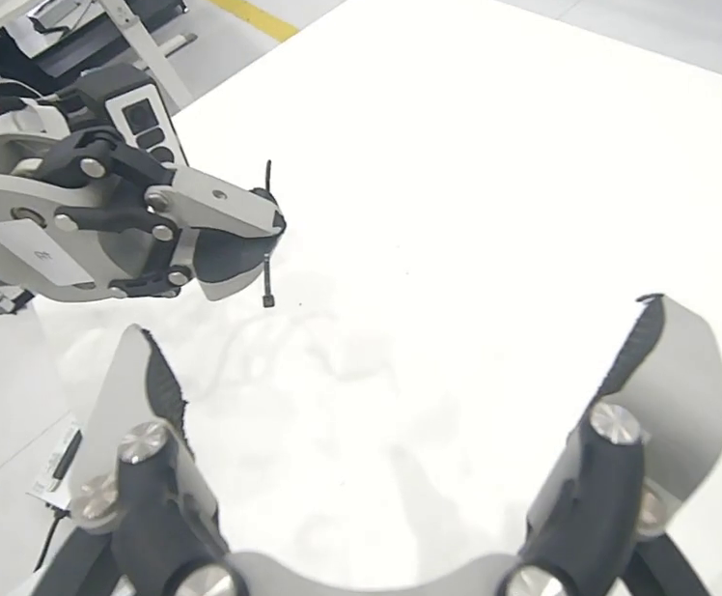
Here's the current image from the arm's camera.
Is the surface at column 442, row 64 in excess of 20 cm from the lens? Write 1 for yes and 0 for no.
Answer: 1
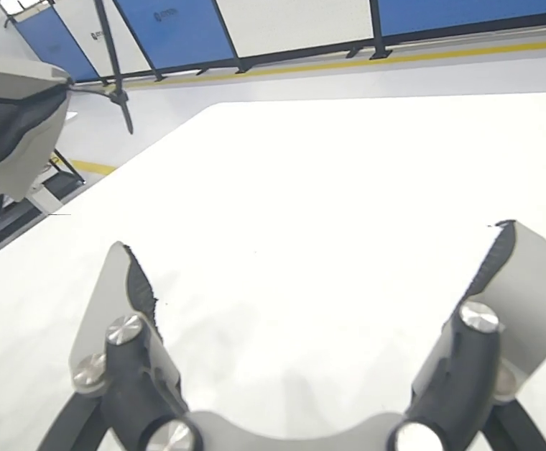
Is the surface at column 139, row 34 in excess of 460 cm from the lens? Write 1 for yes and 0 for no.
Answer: 0
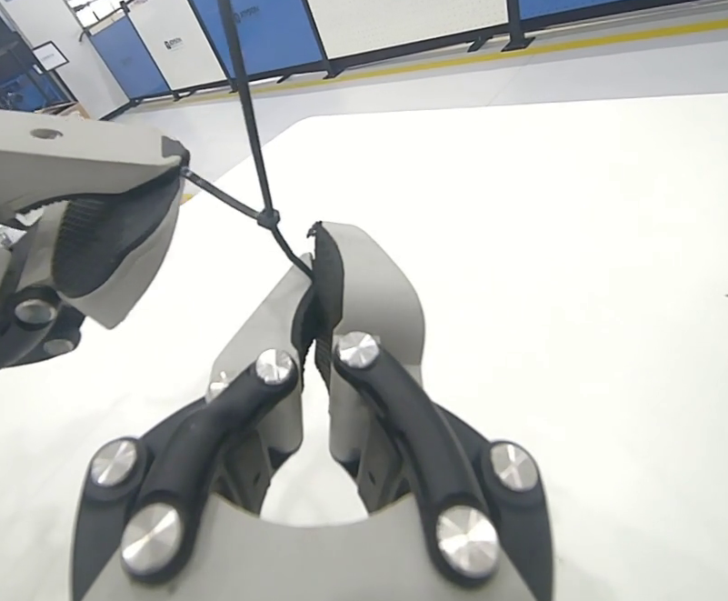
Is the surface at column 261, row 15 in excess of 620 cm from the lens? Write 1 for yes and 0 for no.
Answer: 0
